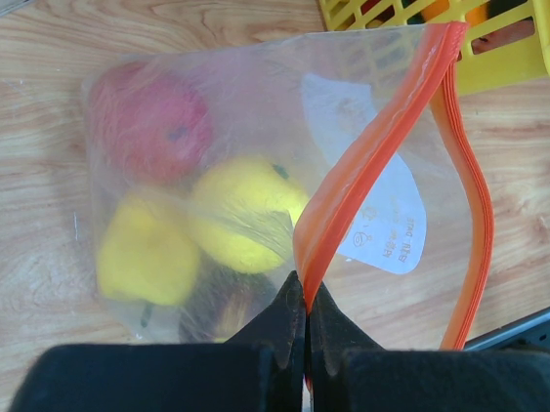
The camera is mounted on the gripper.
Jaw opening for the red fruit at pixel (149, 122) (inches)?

Something like 3.7in.

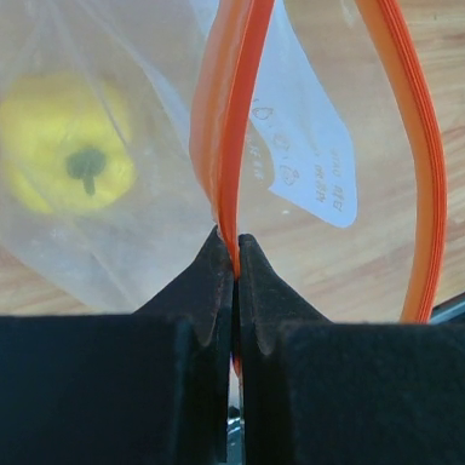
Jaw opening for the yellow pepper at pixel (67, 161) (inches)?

Something like 3.4in.

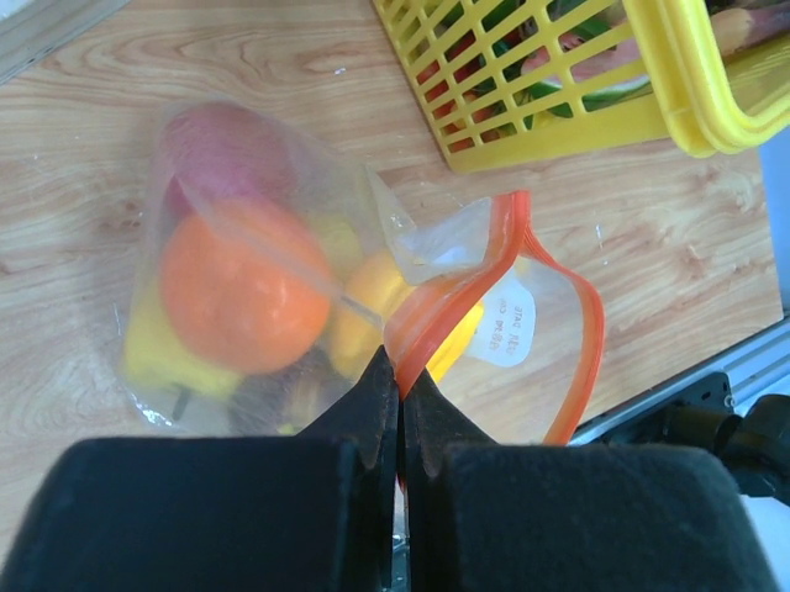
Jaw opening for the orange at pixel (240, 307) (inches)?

Something like 3.5in.

